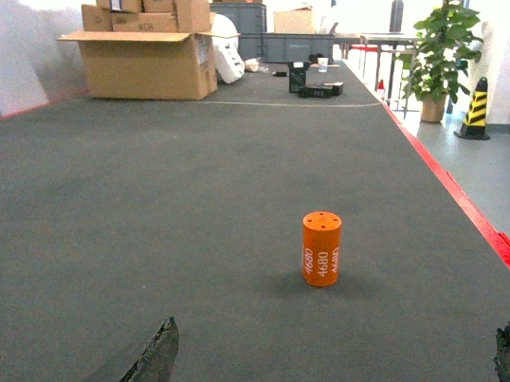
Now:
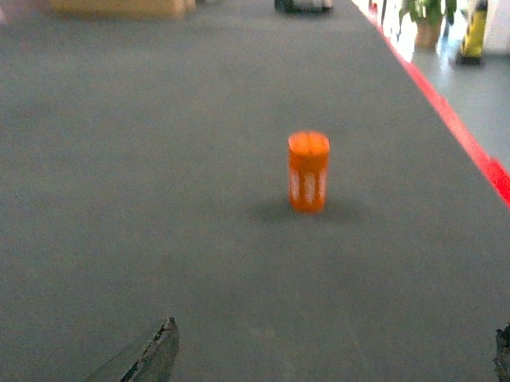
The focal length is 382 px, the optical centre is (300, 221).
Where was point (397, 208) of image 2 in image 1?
[408, 282]
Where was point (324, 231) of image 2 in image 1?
[337, 306]
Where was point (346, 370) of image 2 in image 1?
out of view
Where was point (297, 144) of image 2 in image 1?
[310, 221]
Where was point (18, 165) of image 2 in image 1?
[50, 238]
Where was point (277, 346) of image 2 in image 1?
out of view
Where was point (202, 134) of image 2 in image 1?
[221, 208]
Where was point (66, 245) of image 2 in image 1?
[89, 318]
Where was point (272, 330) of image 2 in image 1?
out of view
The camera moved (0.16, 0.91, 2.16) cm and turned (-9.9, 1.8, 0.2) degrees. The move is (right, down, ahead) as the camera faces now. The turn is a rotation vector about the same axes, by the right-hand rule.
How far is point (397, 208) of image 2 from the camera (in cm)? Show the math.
Match in image 1: (408, 282)
Lens distortion: small
Corrected for the turn = (408, 282) rotated by (9.9, -1.8, -0.2) degrees = (394, 215)
Disparity in y = 215 - 208 = 7 px, too small to triangulate
Estimated depth ≈ 46.7 cm
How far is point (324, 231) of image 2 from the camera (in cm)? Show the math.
Match in image 1: (337, 306)
Lens distortion: small
Corrected for the turn = (337, 306) rotated by (9.9, -1.8, -0.2) degrees = (324, 238)
Disparity in y = 238 - 231 = 7 px, too small to triangulate
Estimated depth ≈ 42.4 cm
